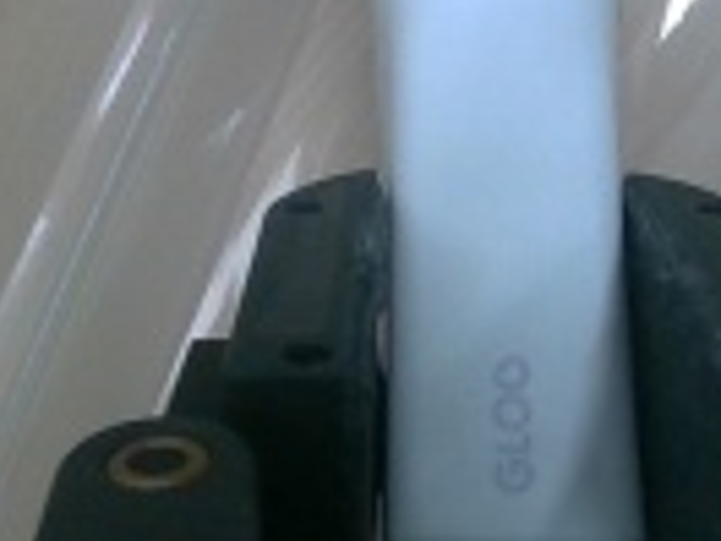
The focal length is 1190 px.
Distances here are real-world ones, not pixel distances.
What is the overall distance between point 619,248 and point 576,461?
18 millimetres

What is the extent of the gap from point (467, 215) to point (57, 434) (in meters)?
0.059

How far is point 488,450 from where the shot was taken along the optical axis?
86 mm

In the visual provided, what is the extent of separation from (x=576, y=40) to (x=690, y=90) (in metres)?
0.033

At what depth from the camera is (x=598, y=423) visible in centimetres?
8.7

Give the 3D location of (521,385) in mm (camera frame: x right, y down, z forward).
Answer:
(12, 8, 88)

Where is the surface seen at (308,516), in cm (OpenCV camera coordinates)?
(-0.3, 1.6, 7.7)

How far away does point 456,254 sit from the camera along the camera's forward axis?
3.59 inches

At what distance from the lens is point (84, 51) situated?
14.8 cm

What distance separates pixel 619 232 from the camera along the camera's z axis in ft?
0.307

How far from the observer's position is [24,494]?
0.416 ft

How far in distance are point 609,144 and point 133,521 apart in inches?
1.92

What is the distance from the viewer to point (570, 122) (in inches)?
3.67

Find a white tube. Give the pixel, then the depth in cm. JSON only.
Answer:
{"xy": [488, 133], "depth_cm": 9.3}

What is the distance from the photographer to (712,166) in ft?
0.393
